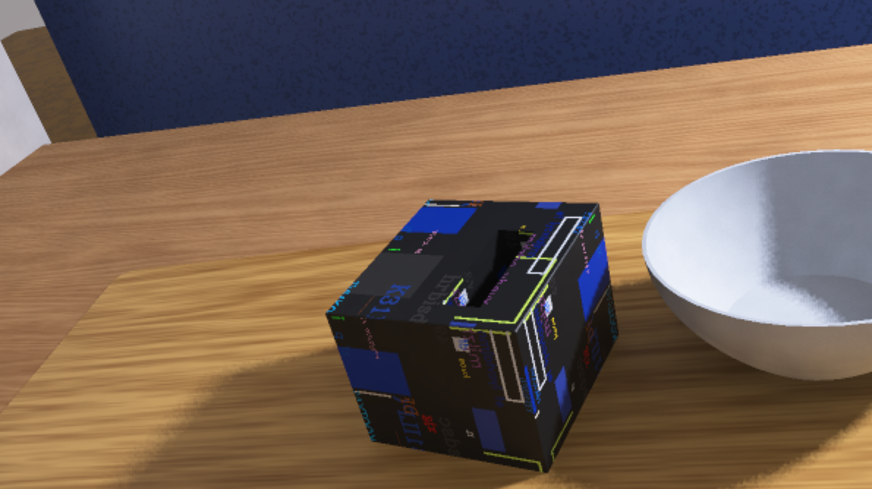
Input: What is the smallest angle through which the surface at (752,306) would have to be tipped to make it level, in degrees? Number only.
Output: 0
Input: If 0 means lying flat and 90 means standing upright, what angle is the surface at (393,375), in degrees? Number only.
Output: 90
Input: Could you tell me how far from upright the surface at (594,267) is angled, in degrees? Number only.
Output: 0
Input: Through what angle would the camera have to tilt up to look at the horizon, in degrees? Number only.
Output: 28
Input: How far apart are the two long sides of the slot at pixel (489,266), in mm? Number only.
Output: 18
